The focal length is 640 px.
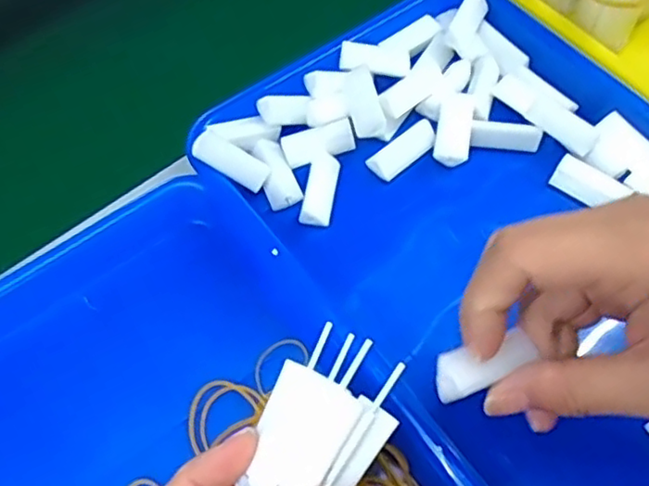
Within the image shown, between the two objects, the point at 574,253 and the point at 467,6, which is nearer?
the point at 574,253

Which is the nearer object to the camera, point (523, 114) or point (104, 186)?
point (523, 114)

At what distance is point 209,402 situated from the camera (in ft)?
1.12

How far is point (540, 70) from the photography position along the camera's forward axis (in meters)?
0.43

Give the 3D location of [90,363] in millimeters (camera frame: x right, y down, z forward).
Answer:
(-142, 73, 385)

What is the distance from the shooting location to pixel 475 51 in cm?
43.3

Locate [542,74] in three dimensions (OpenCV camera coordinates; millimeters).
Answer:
(147, -113, 428)

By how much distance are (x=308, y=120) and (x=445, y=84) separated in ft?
0.30

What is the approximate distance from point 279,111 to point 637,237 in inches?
9.57

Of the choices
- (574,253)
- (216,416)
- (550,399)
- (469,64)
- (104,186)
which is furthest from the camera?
(104,186)

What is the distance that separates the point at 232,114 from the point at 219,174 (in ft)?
0.16

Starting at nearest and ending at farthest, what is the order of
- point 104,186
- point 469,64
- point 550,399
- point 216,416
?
point 550,399
point 216,416
point 469,64
point 104,186

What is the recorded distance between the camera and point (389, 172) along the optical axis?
0.40 meters

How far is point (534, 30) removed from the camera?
0.43m

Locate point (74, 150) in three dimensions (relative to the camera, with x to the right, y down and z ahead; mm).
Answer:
(-343, -127, 871)

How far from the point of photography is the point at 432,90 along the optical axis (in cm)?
41.3

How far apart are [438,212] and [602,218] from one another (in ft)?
0.56

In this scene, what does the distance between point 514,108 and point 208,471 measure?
0.979 feet

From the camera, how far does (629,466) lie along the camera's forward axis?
31.7 centimetres

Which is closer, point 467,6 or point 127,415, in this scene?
point 127,415

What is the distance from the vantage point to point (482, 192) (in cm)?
40.4

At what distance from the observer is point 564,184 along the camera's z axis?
390mm

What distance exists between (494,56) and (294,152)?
0.15 m
